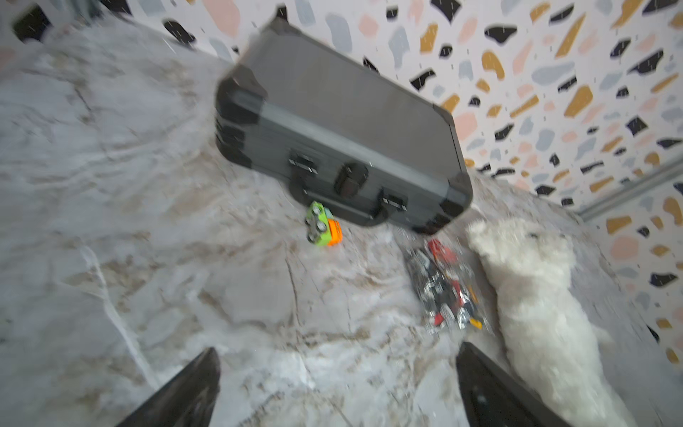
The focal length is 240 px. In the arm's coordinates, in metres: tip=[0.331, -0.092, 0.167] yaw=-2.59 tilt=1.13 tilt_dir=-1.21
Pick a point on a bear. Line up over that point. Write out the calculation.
Bear: pixel (535, 295)
Going straight down, the gripper lands at: (268, 390)
Error right in the image ≈ 0.309 m
Error up in the image ≈ 0.095 m
Image right, in the arm's axes = (cos(yaw), sin(yaw)) = (cos(-2.59), sin(-2.59)) = (-0.852, -0.524)
Image up, in the arm's axes = (-sin(yaw), cos(yaw)) = (0.524, -0.852)
Move = error right * image right + error up * image up = 0.309 * (-0.852, -0.524) + 0.095 * (0.524, -0.852) = (-0.213, -0.243) m
New position = tip + move = (0.331, -0.092) + (-0.213, -0.243) = (0.118, -0.335) m
Distance to move = sqrt((-0.213)^2 + (-0.243)^2) = 0.323 m
Lined up already (within 0.02 m)? 0.323 >= 0.02, so no
